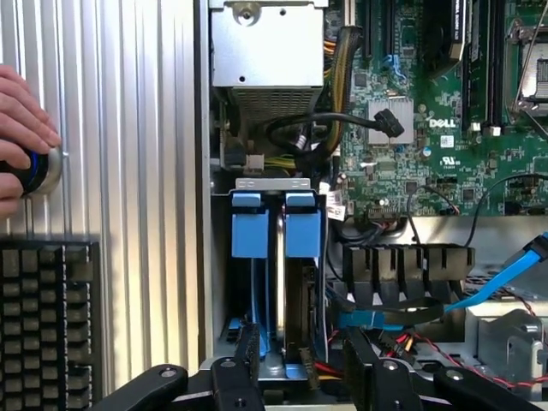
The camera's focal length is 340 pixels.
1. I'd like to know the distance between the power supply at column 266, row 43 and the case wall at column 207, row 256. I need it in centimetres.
12.4 cm
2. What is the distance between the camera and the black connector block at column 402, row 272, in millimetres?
I'd estimate 268 mm.
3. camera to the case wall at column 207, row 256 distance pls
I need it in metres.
The depth is 0.189 m.
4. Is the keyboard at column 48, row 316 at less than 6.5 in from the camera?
no
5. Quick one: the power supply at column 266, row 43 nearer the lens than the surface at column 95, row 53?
yes
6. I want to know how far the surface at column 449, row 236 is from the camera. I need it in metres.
I'd say 0.360 m.
